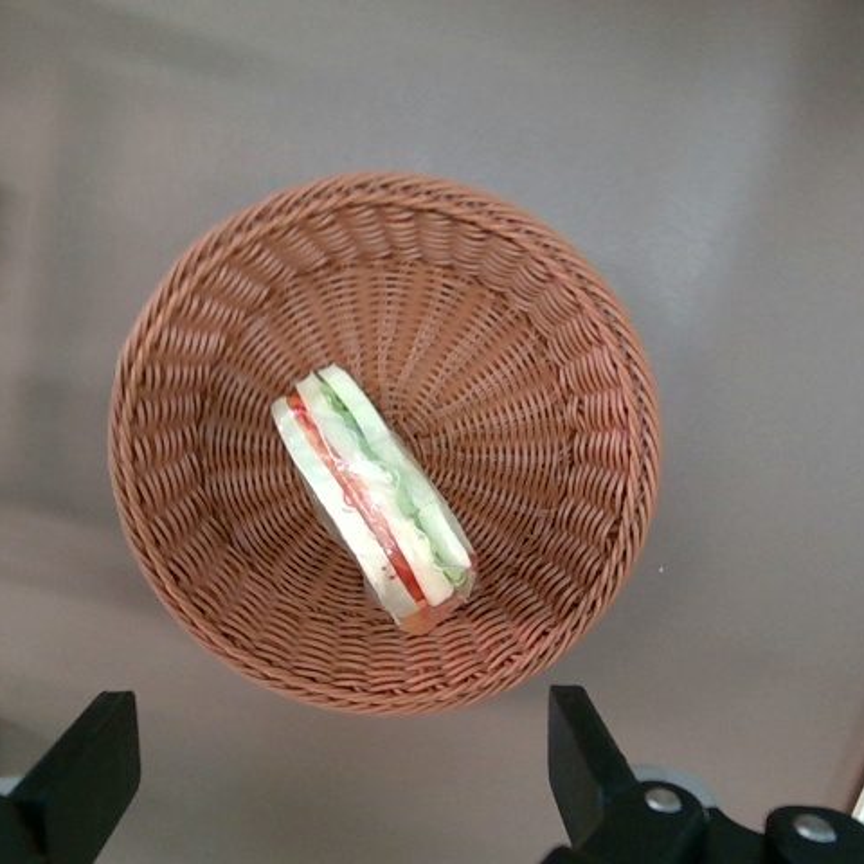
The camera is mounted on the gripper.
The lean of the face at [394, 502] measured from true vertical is 45°.
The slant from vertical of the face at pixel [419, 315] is 83°.
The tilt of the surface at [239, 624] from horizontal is 60°.
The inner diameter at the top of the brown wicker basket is 27.3cm.
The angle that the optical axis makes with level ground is 81°.
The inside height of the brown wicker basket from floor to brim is 4.4cm.
